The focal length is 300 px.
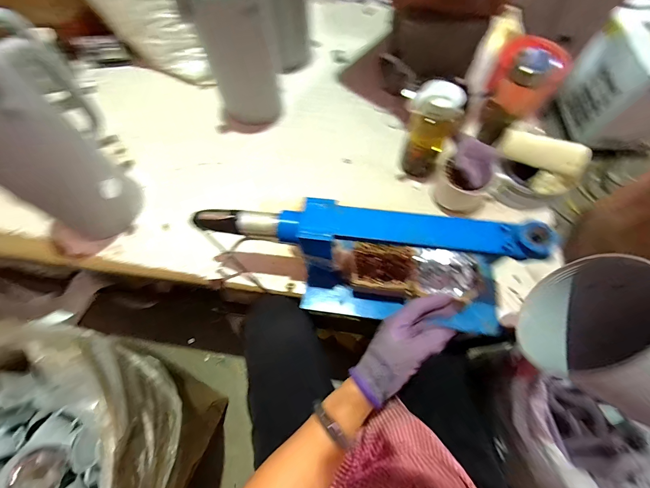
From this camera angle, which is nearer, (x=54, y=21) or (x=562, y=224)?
(x=54, y=21)

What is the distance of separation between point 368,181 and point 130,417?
714 mm

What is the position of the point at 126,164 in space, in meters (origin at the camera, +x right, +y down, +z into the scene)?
(-0.458, -0.183, 0.685)

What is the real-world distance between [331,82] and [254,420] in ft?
2.613

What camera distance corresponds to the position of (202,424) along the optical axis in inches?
34.80

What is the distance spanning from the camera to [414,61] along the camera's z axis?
0.760 m

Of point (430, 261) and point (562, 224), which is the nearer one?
point (430, 261)

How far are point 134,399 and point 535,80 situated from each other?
1085 millimetres

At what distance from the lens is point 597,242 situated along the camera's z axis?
99.9cm

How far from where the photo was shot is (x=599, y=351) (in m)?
0.499

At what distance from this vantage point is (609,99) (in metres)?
1.371

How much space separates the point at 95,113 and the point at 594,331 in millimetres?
1020

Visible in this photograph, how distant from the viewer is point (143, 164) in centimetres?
69.2

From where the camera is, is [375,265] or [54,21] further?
[54,21]

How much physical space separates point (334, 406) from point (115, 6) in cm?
100.5

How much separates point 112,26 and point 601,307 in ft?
3.982

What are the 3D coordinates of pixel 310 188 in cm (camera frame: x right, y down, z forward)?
(-3.5, -13.1, 69.3)

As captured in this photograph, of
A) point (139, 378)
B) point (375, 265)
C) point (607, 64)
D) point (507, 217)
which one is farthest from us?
point (607, 64)

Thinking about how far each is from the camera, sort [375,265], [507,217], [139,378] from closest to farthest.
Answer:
1. [375,265]
2. [507,217]
3. [139,378]

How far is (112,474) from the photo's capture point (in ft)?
1.796

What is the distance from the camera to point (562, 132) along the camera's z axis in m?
1.620

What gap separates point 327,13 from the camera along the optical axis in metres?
0.924

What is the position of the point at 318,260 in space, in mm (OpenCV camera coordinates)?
(-11, 26, 493)
